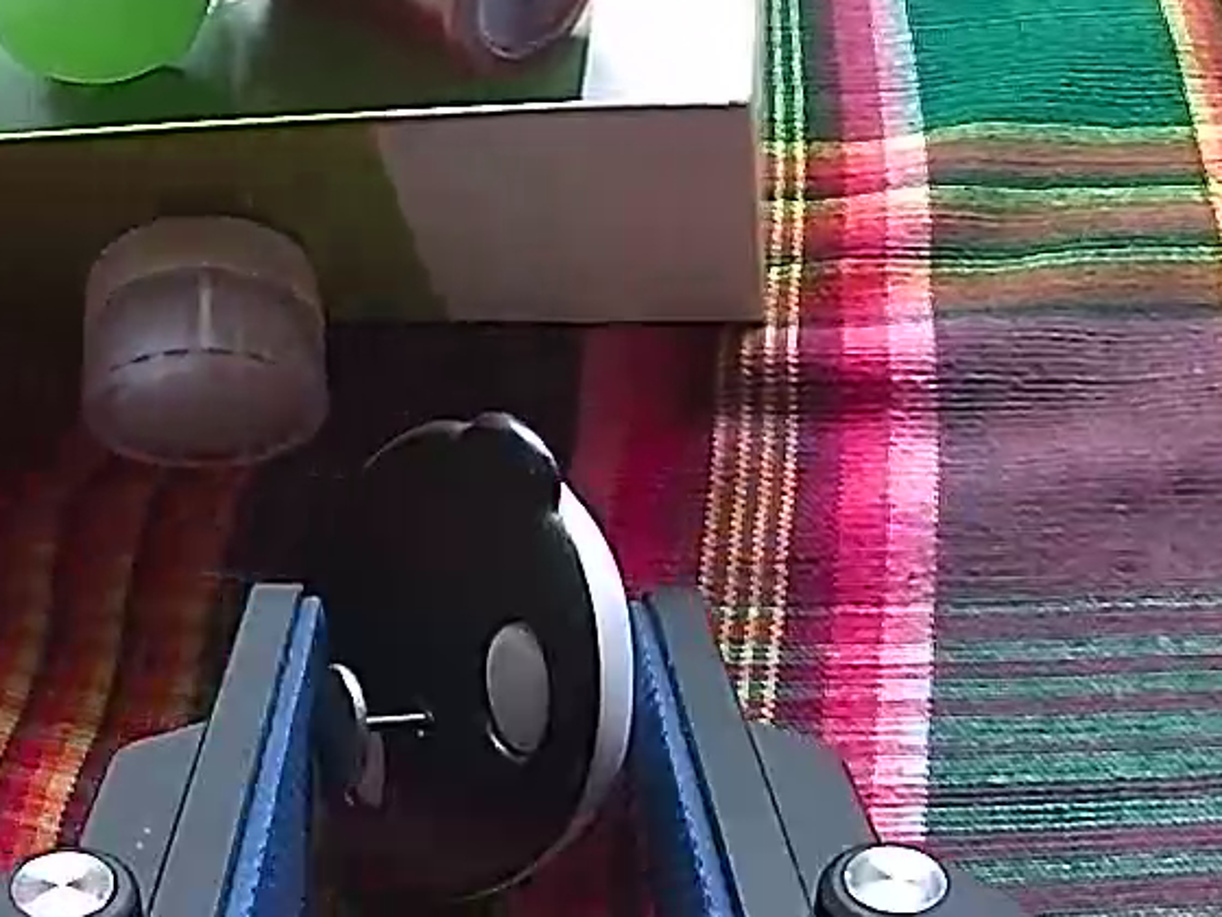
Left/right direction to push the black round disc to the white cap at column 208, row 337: left.
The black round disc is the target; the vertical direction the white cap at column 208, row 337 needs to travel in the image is down.
